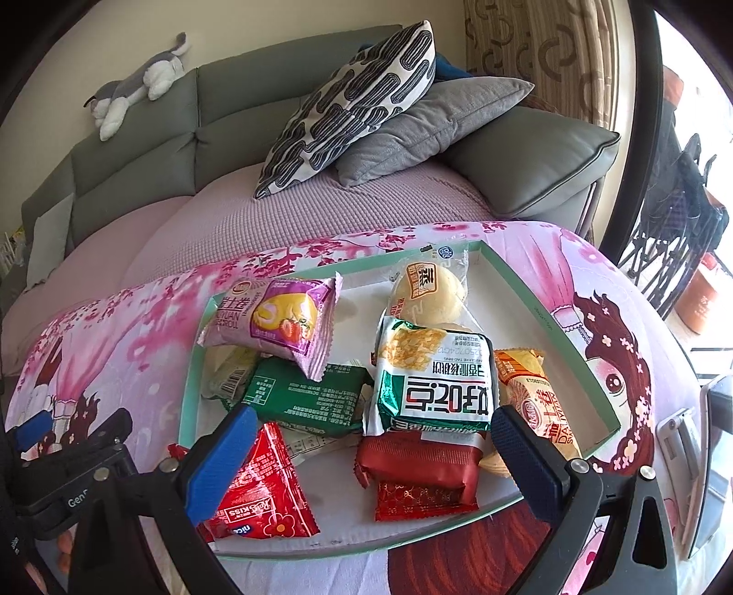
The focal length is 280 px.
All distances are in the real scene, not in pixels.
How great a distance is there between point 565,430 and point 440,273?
14.1 cm

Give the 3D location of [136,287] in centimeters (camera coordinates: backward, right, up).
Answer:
(-33.6, -38.0, 5.8)

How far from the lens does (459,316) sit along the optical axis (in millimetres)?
207

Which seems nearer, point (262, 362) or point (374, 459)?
point (374, 459)

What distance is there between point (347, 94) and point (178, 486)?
470 millimetres

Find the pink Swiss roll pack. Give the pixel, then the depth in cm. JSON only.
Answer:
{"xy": [270, 321], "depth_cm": 15.1}

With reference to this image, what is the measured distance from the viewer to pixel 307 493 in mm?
150

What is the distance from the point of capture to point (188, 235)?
40.8 centimetres

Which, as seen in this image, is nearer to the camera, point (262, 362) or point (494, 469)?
point (494, 469)

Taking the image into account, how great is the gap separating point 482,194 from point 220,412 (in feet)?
1.569

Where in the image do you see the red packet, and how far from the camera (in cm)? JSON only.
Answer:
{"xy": [261, 499], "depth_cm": 11.9}

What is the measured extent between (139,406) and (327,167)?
49.9 cm

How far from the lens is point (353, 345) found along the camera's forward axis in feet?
0.746

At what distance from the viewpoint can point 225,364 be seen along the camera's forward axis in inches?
7.67

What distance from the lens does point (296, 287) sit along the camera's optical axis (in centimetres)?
16.0

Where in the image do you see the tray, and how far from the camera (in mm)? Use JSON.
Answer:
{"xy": [546, 319], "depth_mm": 202}

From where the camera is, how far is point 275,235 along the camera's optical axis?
0.379 m

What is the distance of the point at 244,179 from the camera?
57.0cm

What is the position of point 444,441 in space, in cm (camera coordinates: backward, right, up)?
(-13.5, 3.8, -6.2)

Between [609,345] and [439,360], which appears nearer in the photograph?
[439,360]
